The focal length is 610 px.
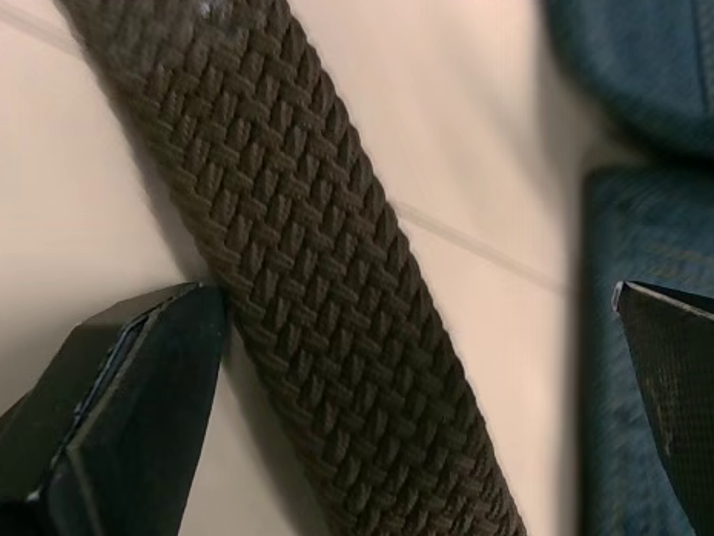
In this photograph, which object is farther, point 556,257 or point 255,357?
point 556,257

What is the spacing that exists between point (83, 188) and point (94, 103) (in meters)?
0.013

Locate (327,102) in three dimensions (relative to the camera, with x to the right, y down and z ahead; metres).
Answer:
(-0.005, -0.027, 0.100)

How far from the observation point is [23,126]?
92 mm

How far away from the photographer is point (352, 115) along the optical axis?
11.3cm

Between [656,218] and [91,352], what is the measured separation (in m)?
0.126

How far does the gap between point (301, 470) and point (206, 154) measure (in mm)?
55

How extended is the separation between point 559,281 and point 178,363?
0.088m

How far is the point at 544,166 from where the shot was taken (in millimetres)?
133

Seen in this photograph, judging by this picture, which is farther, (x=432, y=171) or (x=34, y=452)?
(x=432, y=171)

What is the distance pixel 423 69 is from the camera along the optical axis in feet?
0.395

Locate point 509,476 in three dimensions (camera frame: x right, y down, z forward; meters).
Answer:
(0.031, 0.043, 0.122)

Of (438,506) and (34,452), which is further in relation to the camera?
(438,506)

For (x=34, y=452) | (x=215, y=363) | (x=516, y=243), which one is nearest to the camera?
(x=34, y=452)

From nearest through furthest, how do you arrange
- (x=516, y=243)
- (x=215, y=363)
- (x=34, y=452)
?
(x=34, y=452) < (x=215, y=363) < (x=516, y=243)

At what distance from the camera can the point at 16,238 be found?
9.0cm

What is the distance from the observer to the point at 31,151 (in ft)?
0.301

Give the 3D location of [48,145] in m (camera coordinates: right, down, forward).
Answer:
(-0.046, -0.018, 0.093)

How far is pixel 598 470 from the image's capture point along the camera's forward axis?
5.09 inches

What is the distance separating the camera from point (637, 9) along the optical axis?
0.481 ft

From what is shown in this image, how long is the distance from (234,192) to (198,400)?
32 millimetres

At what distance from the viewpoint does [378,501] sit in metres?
0.101

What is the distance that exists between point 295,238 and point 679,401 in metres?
0.061
